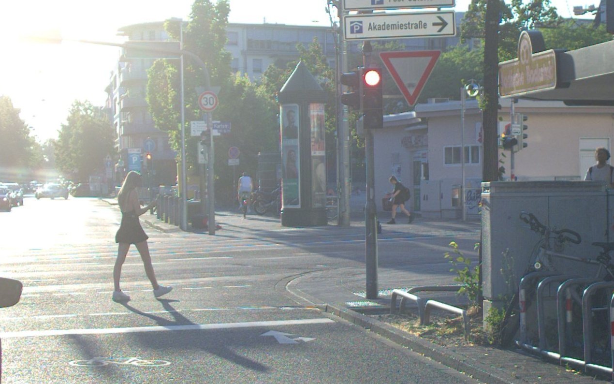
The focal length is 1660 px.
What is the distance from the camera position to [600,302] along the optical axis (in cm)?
1511

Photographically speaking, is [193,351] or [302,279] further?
[302,279]

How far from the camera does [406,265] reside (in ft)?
100

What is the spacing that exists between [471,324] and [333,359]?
225 centimetres

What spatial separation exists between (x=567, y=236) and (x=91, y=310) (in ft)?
24.7

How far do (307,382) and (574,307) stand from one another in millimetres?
2319

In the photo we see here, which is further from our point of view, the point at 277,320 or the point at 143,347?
the point at 277,320

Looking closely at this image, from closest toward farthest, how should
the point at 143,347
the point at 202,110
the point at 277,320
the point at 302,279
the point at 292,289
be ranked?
the point at 143,347
the point at 277,320
the point at 292,289
the point at 302,279
the point at 202,110

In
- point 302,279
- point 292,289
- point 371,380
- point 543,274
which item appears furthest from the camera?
point 302,279

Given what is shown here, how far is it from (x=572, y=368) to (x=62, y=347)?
5.04 m

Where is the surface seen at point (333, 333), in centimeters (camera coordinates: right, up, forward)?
(28, -150, 1772)

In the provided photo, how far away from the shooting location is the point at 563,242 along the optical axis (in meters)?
15.3

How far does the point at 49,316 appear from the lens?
19.8m

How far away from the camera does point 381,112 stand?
256 feet

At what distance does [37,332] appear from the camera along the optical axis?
1751 centimetres

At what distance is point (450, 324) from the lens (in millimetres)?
17761

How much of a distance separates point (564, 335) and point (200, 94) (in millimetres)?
45575

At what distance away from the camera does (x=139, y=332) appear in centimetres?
1771

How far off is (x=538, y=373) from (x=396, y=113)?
56.0m

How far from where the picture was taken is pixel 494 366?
45.0 ft

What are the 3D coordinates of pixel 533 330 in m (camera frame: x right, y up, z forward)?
(2.09, -1.26, 15.25)

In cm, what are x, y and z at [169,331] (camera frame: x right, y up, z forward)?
(-148, -148, 1778)
